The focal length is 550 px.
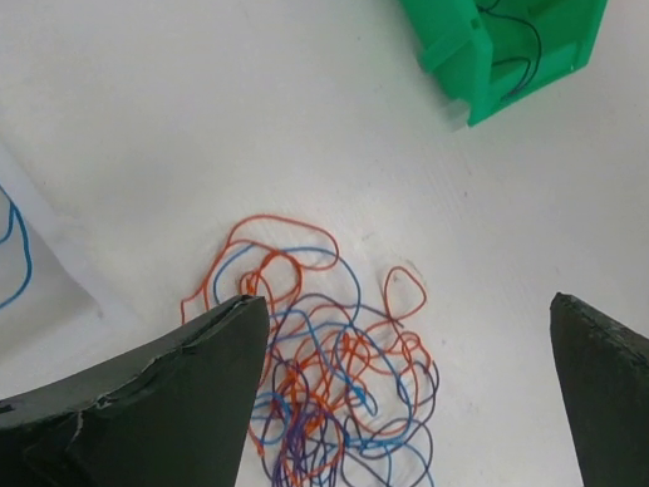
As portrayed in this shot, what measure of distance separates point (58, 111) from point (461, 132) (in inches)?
10.26

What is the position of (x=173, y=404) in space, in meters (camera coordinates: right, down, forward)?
(-0.025, 0.028, 0.099)

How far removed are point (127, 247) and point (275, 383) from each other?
0.122m

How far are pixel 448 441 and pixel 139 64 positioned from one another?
0.325 m

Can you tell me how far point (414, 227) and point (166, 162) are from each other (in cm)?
16.8

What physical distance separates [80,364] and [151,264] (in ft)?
0.222

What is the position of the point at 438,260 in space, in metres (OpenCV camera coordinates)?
(0.084, 0.012, 0.392)

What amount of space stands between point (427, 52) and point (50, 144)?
0.797 ft

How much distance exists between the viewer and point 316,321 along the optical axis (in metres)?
0.368

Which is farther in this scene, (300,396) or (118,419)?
(300,396)

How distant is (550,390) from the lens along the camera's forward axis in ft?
1.347

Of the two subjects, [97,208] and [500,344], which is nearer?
[97,208]

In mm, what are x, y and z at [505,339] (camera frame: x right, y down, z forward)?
(138, 74, 403)

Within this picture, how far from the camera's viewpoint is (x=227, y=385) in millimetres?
124

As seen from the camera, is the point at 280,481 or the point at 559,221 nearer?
the point at 280,481

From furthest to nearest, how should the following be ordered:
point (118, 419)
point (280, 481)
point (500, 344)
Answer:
point (500, 344)
point (280, 481)
point (118, 419)

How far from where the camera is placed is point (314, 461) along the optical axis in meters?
0.364

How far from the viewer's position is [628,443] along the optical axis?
3.50 inches

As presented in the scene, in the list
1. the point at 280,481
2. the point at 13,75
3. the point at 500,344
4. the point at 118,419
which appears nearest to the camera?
the point at 118,419

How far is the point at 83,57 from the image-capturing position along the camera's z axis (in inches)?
13.46

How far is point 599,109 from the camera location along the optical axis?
431 millimetres

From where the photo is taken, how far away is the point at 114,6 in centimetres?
34.7

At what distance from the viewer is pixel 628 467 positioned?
0.292 feet
